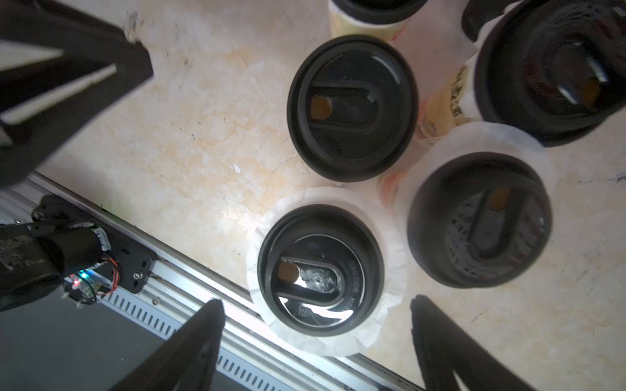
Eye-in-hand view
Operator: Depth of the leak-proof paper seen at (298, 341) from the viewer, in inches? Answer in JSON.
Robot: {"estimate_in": 6.5}
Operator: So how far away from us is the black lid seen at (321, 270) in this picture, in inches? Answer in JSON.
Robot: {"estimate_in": 5.7}
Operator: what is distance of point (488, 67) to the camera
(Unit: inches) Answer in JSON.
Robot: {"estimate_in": 5.5}
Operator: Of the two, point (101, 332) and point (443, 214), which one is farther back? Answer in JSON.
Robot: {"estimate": "point (101, 332)"}
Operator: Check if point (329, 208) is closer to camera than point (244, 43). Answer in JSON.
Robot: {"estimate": true}
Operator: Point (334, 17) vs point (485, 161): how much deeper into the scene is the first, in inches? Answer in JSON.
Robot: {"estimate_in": 1.7}
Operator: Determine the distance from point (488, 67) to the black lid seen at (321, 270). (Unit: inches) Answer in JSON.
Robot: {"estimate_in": 6.5}
